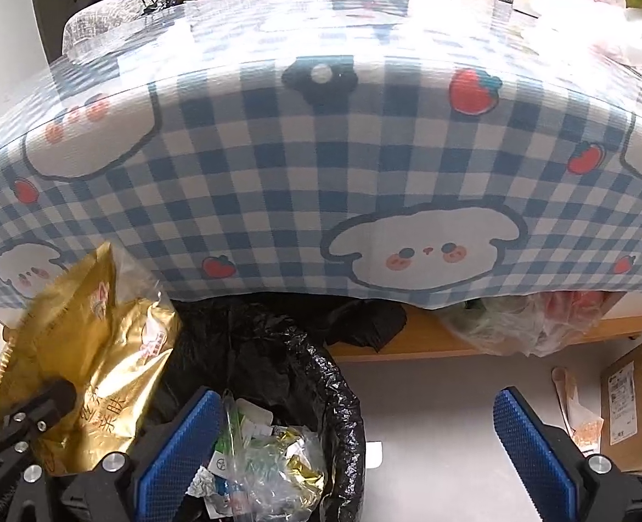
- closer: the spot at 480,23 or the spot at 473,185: The spot at 473,185.
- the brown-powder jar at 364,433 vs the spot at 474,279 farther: Can't see any brown-powder jar.
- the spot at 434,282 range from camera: 227 mm.
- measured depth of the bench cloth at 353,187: 169 mm.
